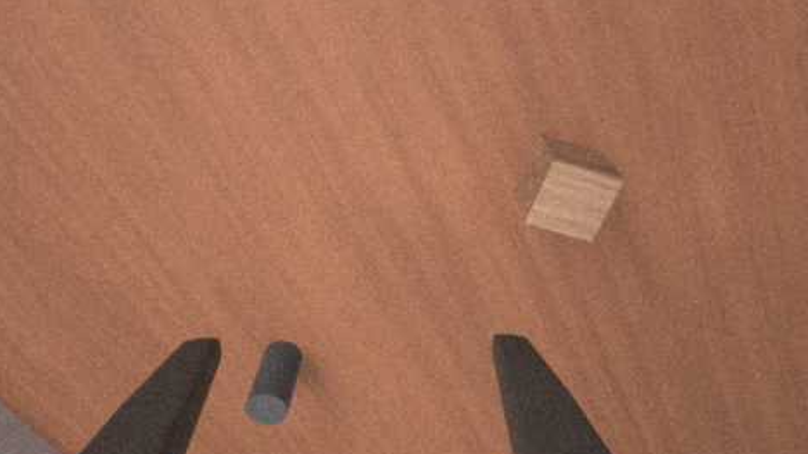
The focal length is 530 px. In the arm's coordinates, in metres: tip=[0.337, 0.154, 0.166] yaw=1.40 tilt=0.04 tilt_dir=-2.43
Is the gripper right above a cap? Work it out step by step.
Cap: at (273, 384)
Where the gripper would land: (381, 170)
Offset right in the picture ≈ -0.048 m
Offset up in the picture ≈ -0.089 m
Picture right, in the arm's axes = (cos(yaw), sin(yaw)) = (cos(1.40), sin(1.40)) = (0.170, 0.985)
Picture up, in the arm's axes = (-sin(yaw), cos(yaw)) = (-0.985, 0.170)
Move = offset right × picture right + offset up × picture up = -0.048 × (0.170, 0.985) + (-0.089) × (-0.985, 0.170) = (0.080, -0.062) m
Goal = tip + move = (0.337, 0.154) + (0.080, -0.062) = (0.417, 0.092) m
Distance to move = √(0.080² + (-0.062)²) = 0.101 m
Lined up (within 0.02 m)? 0.101 ≥ 0.02, so no
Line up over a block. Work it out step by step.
Block: at (567, 189)
Where the gripper would land: (381, 170)
Offset right in the picture ≈ 0.066 m
Offset up in the picture ≈ 0.004 m
Picture right, in the arm's axes = (cos(yaw), sin(yaw)) = (cos(1.40), sin(1.40)) = (0.170, 0.985)
Picture up, in the arm's axes = (-sin(yaw), cos(yaw)) = (-0.985, 0.170)
Move = offset right × picture right + offset up × picture up = 0.066 × (0.170, 0.985) + 0.004 × (-0.985, 0.170) = (0.007, 0.066) m
Goal = tip + move = (0.337, 0.154) + (0.007, 0.066) = (0.344, 0.220) m
Distance to move = √(0.007² + 0.066²) = 0.066 m
Lined up to begin with (within 0.02 m)? 0.066 ≥ 0.02, so no
